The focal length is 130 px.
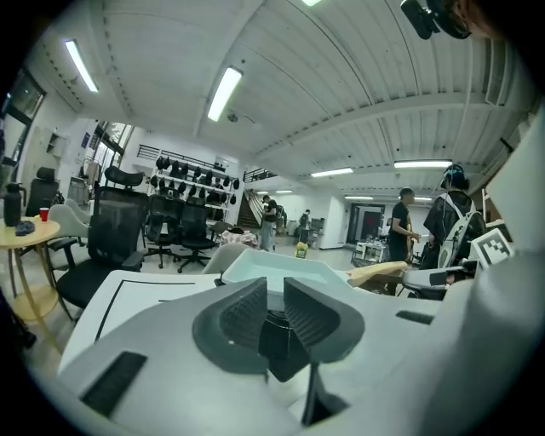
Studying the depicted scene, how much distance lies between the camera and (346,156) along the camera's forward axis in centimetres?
283.9

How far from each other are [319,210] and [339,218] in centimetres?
95.0

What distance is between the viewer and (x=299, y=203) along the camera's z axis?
5.257m

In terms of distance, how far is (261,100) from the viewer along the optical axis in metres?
1.710

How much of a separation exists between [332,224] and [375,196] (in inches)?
81.41

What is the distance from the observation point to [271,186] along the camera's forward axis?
5117 millimetres

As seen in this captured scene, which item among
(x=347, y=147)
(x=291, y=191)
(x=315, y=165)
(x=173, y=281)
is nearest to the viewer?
(x=173, y=281)

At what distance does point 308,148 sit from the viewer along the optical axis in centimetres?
294.3

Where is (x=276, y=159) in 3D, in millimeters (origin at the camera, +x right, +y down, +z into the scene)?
(50, -1787, 3901)

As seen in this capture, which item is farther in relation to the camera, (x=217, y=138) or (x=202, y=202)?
(x=217, y=138)

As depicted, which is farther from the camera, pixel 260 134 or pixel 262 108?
pixel 260 134

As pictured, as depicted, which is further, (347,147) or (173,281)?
(347,147)

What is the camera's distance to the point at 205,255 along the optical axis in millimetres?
2113

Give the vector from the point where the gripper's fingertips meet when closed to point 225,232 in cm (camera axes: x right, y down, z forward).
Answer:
(-71.5, 19.4, 164.8)

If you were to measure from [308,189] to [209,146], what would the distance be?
387.4cm

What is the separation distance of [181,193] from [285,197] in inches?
157.89

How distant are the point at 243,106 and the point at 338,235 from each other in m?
5.366

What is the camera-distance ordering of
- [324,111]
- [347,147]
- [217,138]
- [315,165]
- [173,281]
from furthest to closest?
1. [315,165]
2. [217,138]
3. [347,147]
4. [324,111]
5. [173,281]

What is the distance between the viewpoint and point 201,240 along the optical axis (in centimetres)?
182.5

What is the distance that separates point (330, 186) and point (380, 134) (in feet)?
9.668

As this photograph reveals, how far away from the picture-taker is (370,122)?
158.0 centimetres

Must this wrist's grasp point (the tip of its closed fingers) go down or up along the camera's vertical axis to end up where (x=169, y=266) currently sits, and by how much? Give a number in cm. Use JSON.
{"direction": "down", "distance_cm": 70.6}

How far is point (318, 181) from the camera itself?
4.822 meters

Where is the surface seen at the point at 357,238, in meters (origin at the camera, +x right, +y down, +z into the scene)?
(3.648, 0.995, 5.086)

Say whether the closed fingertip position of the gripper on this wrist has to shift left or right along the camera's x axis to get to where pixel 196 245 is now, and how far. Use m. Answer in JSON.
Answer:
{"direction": "left", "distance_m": 1.096}

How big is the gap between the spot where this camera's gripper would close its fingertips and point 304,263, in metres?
0.203

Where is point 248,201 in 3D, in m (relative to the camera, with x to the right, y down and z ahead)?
(-1.091, -0.587, 5.198)
